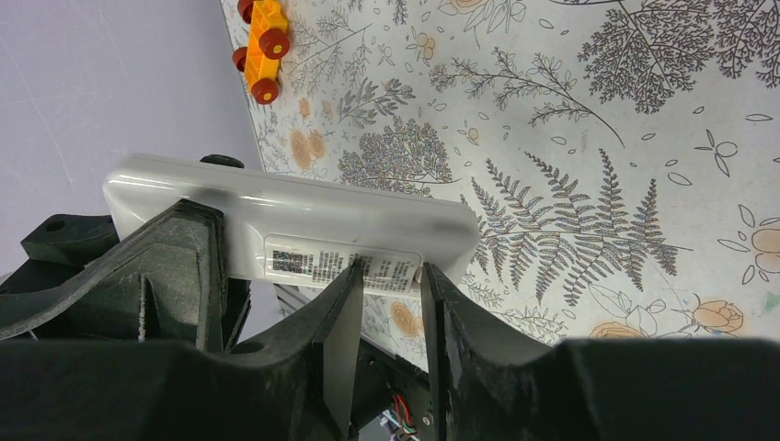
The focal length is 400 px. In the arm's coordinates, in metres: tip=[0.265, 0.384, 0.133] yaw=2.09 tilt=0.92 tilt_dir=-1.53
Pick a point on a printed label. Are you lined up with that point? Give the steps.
Printed label: pixel (307, 262)
Spot straight below the gripper: (391, 273)
Gap right in the picture ≈ -0.019 m
Gap up in the picture ≈ 0.006 m
Picture right, in the arm's axes = (cos(yaw), sin(yaw)) = (cos(2.09), sin(2.09)) = (-0.496, 0.868)
Picture up, in the arm's axes = (-sin(yaw), cos(yaw)) = (-0.868, -0.496)
Move = gap right × picture right + gap up × picture up = -0.019 × (-0.496, 0.868) + 0.006 × (-0.868, -0.496) = (0.004, -0.019) m
New position = tip + move = (0.265, 0.384) + (0.004, -0.019) = (0.269, 0.365) m
Distance to move = √(0.004² + (-0.019)²) = 0.019 m
Lined up (within 0.02 m)? 0.019 < 0.02, so yes
